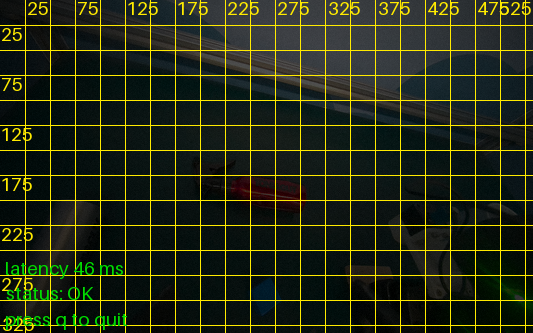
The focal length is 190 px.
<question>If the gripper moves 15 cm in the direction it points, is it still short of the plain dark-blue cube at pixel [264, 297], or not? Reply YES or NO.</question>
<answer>NO.</answer>
